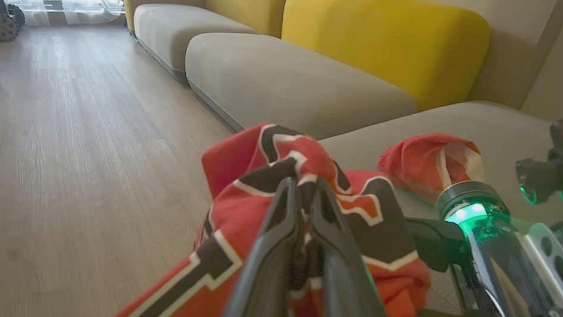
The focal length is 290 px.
Distance of the surface at (x=375, y=106) from the lens?
0.97 m
Am I right that the surface at (x=6, y=12) is closer to the camera than the surface at (x=52, y=26), or not? (yes/no)
yes
Need depth of the surface at (x=116, y=149) from the camera.
1.19 m
Give the depth of the surface at (x=281, y=11) relative to the camera.
1.85 m
Is the surface at (x=340, y=42) farther from the camera than the surface at (x=412, y=176)? (yes/no)
yes
